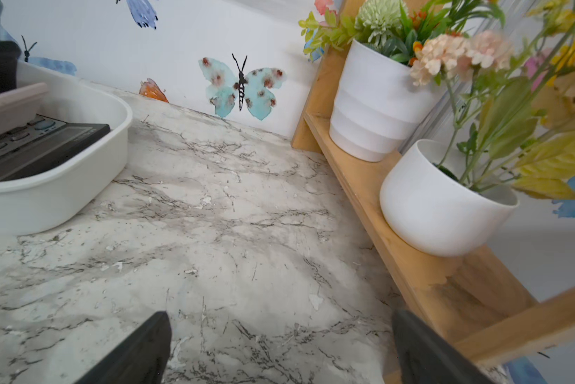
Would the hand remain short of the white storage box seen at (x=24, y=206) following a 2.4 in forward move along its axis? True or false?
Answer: true
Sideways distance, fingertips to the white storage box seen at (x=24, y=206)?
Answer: 18.9 cm to the left
